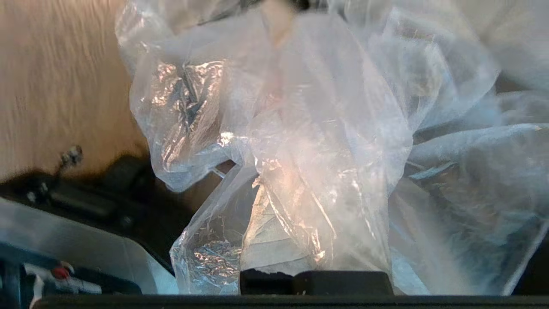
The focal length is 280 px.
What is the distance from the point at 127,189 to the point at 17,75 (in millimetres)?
336

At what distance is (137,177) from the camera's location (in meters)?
0.56

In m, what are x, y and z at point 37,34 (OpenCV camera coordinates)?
(-0.459, -0.237, 0.529)

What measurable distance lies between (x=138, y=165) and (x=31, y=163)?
12.19 inches

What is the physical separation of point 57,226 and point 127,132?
0.24 meters

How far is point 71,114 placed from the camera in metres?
0.60

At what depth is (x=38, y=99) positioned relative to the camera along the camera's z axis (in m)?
0.59

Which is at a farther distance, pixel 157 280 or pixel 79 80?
pixel 79 80

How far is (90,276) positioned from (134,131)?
289 mm

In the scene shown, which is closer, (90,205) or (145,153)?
(90,205)

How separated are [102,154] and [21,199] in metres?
0.23

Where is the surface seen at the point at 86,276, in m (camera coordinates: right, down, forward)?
(-0.317, 0.201, 0.463)

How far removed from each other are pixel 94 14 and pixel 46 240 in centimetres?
40.3

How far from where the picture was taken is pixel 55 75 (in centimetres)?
56.0

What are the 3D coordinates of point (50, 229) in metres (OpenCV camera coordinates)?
(-0.344, 0.111, 0.421)

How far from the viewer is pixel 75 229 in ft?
1.37

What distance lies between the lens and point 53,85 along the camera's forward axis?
56.9 cm

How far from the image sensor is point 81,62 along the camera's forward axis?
1.790 ft

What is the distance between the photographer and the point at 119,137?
1.996ft

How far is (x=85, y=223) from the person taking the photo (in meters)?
0.42

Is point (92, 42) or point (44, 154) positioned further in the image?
point (44, 154)
